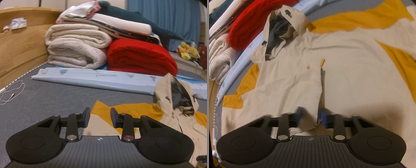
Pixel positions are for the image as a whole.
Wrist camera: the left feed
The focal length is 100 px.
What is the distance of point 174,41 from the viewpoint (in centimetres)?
126.8

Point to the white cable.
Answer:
(11, 93)

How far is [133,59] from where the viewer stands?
0.613 m

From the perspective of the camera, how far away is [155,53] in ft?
1.755

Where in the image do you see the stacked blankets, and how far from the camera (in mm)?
(77, 49), 653 mm

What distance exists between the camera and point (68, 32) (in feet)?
2.202

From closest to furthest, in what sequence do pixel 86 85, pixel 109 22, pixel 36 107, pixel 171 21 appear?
pixel 36 107 < pixel 86 85 < pixel 109 22 < pixel 171 21

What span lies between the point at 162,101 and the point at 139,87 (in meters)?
0.191

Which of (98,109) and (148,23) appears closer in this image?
(98,109)

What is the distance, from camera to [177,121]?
0.939ft

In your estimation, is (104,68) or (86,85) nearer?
(86,85)

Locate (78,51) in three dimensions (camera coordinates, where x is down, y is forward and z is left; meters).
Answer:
(-0.254, 0.662, 0.165)

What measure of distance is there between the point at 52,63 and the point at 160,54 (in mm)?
872

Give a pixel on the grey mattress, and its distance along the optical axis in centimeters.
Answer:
(51, 95), 45.2 centimeters

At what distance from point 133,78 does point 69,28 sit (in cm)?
63.5

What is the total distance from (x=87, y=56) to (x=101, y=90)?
0.301 m

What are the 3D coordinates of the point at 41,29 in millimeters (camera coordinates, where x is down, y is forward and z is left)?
(-543, 665, 570)

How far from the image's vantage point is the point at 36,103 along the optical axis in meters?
0.390

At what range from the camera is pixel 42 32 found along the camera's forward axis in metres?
0.689

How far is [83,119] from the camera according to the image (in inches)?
3.88
